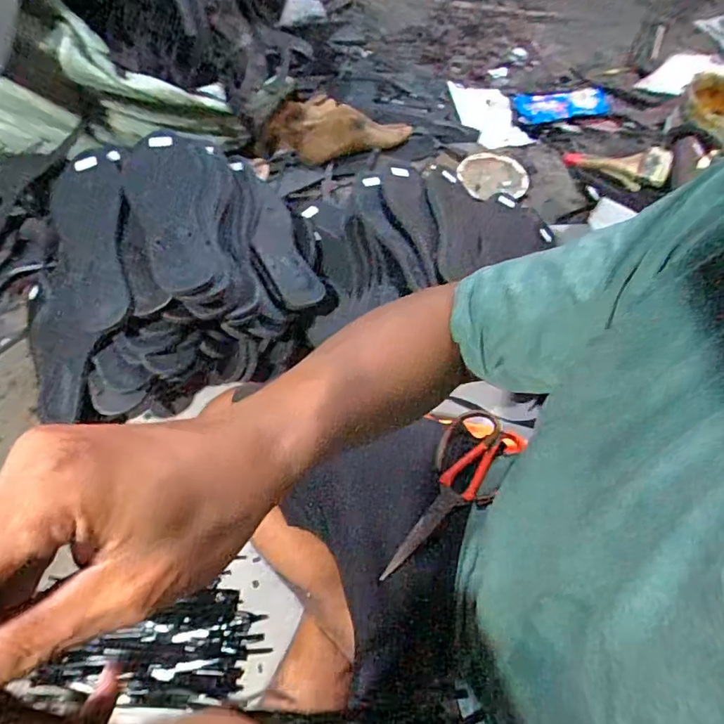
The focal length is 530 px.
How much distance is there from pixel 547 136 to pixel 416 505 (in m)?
0.890

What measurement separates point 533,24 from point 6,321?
53.05 inches

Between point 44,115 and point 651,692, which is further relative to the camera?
point 44,115

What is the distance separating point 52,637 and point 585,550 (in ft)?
0.877

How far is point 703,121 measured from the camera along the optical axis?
0.946 meters

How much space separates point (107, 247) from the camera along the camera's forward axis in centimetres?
66.0

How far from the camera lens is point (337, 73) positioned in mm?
1138

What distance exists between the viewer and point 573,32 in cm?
131.0

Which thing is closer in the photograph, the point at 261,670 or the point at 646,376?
the point at 646,376

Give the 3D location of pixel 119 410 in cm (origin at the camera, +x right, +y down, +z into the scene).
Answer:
(-33.2, 6.6, 72.2)

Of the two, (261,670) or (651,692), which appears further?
(261,670)

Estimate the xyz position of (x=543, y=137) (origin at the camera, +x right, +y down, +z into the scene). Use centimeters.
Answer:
(37.8, -46.9, 110.3)

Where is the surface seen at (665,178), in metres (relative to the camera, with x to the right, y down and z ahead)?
(0.482, -0.292, 0.840)

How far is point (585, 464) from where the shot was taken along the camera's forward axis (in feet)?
1.013

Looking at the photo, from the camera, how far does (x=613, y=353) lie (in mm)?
281

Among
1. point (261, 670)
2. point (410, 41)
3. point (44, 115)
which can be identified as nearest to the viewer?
point (261, 670)

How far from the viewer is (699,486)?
226 millimetres

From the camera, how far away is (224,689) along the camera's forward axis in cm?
62.3

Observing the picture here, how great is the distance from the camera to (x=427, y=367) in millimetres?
336

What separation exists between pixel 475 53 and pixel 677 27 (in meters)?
0.497

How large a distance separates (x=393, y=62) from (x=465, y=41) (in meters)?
0.188

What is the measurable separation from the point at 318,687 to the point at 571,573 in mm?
394

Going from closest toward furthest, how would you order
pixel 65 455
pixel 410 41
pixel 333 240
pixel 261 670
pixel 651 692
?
pixel 65 455 < pixel 651 692 < pixel 261 670 < pixel 333 240 < pixel 410 41
